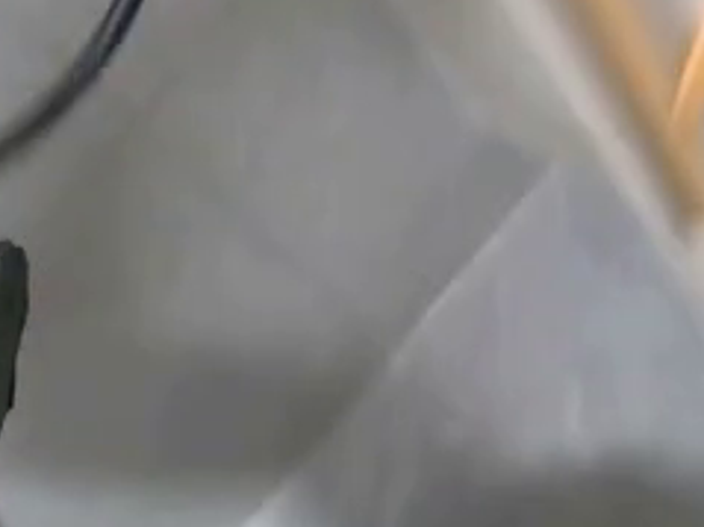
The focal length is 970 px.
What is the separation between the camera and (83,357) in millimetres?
810

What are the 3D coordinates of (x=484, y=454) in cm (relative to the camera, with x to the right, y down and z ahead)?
(11.6, 16.9, 85.1)

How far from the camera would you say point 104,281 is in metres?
0.79

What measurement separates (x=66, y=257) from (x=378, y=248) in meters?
0.29

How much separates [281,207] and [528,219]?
0.28 m

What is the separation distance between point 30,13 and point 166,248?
8.67 inches

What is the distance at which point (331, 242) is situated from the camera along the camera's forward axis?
881 mm

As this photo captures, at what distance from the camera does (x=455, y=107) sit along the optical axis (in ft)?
2.92

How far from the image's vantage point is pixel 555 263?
3.057 ft

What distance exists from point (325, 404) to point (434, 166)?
257 millimetres

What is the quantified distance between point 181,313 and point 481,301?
11.62 inches

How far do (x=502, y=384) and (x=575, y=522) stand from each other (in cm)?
15.1

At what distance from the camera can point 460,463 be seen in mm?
858

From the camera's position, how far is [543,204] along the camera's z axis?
3.209 ft

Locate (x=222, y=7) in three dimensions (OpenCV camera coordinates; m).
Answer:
(-0.099, -0.195, 0.735)

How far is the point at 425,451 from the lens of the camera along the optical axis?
88.1 cm

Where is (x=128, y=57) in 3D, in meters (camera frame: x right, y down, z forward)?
(-0.168, -0.155, 0.724)

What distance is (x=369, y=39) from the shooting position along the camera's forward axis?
2.669ft
